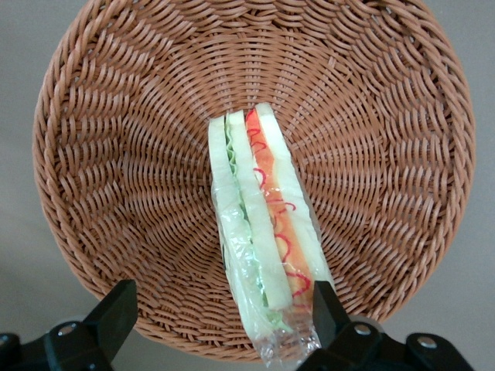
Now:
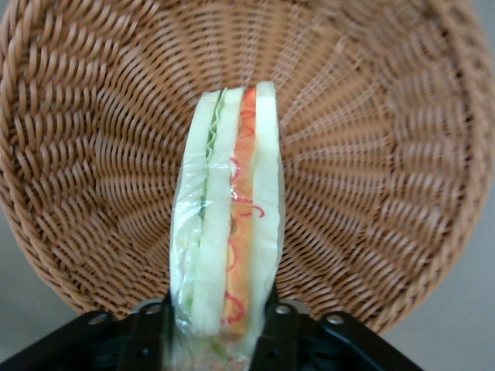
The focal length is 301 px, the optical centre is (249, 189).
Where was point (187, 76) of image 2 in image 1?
[201, 99]
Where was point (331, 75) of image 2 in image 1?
[326, 88]
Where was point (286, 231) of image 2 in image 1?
hidden
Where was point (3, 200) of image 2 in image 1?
[50, 220]
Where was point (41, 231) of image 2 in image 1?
[83, 245]
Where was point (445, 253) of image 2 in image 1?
[442, 234]
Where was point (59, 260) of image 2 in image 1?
[100, 270]
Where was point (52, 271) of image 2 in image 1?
[96, 280]
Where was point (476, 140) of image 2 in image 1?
[457, 133]
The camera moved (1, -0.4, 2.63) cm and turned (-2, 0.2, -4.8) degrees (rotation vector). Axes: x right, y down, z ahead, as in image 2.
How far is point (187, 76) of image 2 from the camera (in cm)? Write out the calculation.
Match in image 1: (201, 99)
Lens distortion: small
Without the rotation = (201, 99) rotated by (2, -0.2, 4.8) degrees = (208, 84)
Disparity in x = 208 − 187 = 21 px
Pixels from centre = 208 − 249 = -41 px
Depth = (focal length × move right − pixels from centre × move ahead) ÷ disparity = (301 × 1 − (-41) × 2.63) ÷ 21 = (301 − (-107.83)) ÷ 21 = 408.83 ÷ 21 = 19.5 cm
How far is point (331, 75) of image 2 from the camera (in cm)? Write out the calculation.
Match in image 1: (326, 88)
Lens distortion: small
Without the rotation = (326, 88) rotated by (2, -0.2, 4.8) degrees = (335, 83)
Disparity in y = 83 − 75 = 8 px, too small to triangulate
Estimated depth ≈ 19.9 cm
